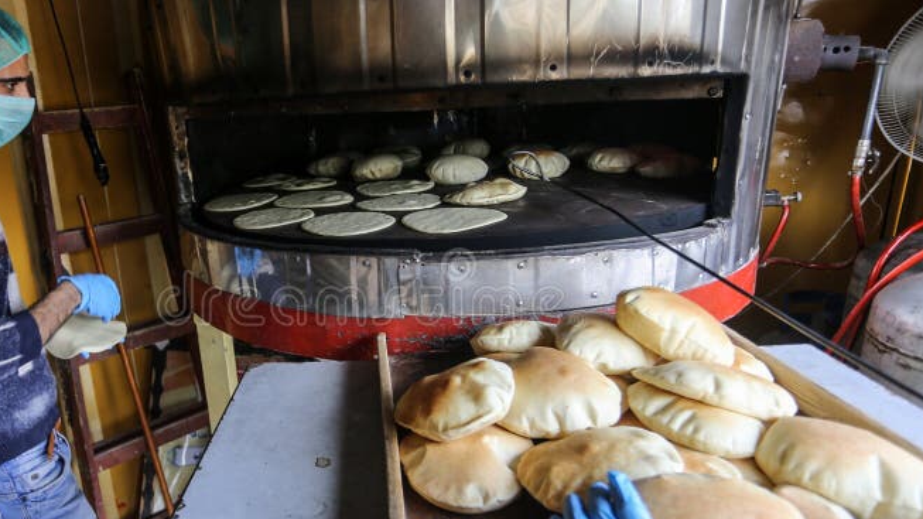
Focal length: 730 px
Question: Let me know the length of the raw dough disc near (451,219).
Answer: around 0.6 feet

